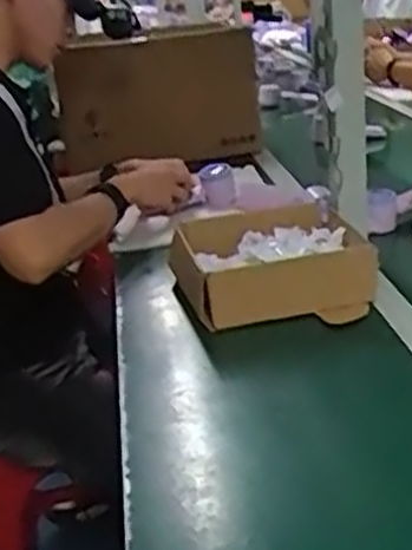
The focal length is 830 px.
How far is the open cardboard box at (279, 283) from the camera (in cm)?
102.0
